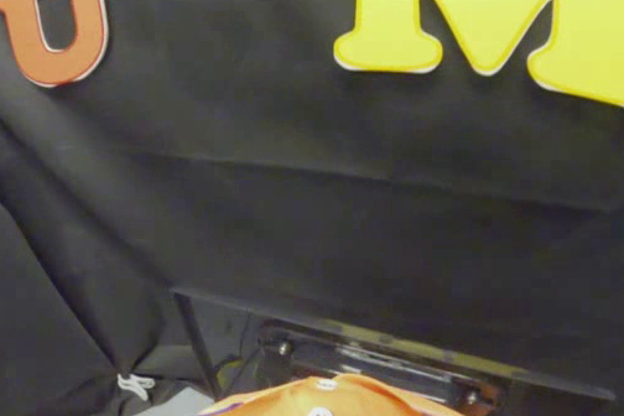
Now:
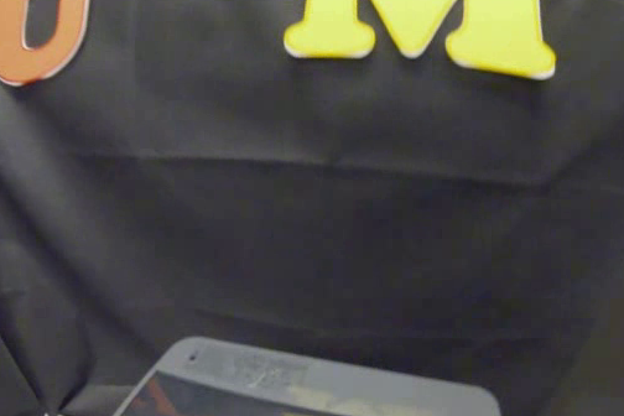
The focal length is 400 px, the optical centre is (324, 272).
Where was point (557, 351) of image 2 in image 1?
[603, 358]
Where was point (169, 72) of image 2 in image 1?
[209, 74]
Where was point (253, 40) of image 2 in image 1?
[299, 45]
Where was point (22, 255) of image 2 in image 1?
[86, 240]
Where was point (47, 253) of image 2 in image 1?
[111, 239]
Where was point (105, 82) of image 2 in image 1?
[142, 84]
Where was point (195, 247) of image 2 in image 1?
[257, 244]
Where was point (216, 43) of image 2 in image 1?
[257, 43]
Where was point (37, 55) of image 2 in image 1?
[64, 57]
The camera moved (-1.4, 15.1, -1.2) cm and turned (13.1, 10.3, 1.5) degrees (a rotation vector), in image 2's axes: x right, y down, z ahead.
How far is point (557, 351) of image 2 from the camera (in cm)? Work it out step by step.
Same point in image 1: (603, 358)
Lens distortion: too large to triangulate
Depth by eye ≈ 65.5 cm
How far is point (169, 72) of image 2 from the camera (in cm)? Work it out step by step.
Same point in image 1: (209, 74)
Lens distortion: too large to triangulate
Depth by eye ≈ 49.3 cm
